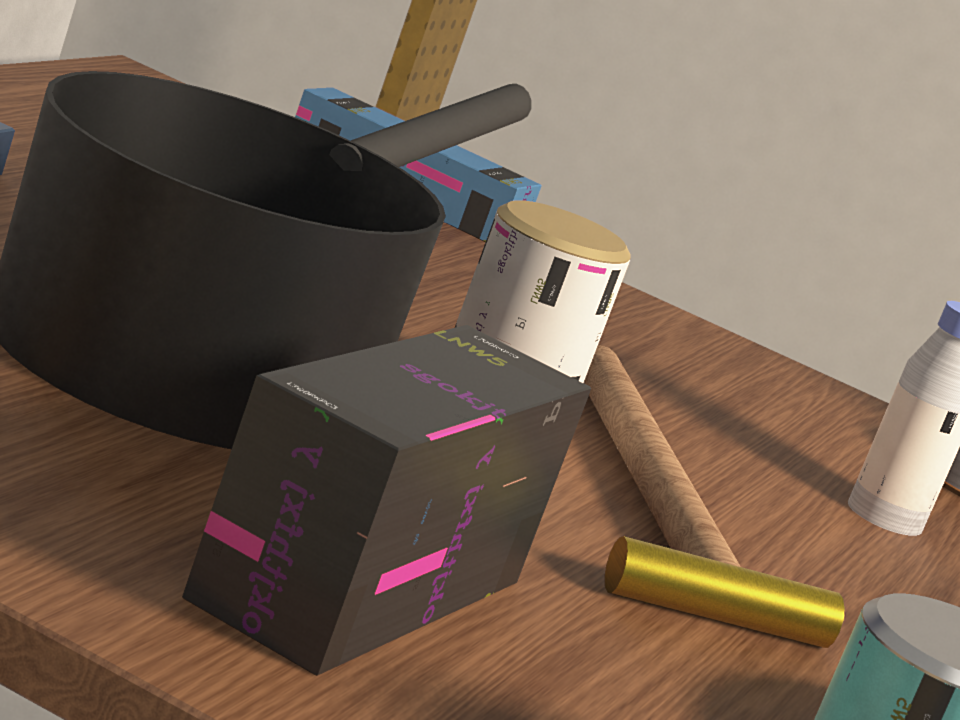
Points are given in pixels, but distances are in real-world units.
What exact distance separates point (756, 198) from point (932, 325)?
37.6cm

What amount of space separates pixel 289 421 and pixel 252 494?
0.034 m

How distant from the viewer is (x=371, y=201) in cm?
124.6

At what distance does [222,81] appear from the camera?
460.3 centimetres

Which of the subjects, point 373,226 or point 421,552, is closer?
point 421,552

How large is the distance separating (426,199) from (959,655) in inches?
17.28

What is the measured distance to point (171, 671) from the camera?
892 mm

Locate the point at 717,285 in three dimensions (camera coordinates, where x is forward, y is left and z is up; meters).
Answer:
(4.288, -0.420, 0.132)

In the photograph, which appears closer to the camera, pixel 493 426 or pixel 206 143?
pixel 493 426

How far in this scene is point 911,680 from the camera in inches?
33.59

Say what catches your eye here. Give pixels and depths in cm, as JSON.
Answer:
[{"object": "pot", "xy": [204, 269], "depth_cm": 108.2}]

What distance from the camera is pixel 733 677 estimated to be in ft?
3.509

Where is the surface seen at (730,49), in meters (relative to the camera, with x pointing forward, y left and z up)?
(4.213, -0.435, 0.539)

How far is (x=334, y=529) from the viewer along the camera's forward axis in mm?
917

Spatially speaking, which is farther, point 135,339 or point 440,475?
point 135,339

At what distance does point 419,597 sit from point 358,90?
356.7cm

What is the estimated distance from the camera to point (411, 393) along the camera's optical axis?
964mm

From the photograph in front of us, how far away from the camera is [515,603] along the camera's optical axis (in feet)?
3.488
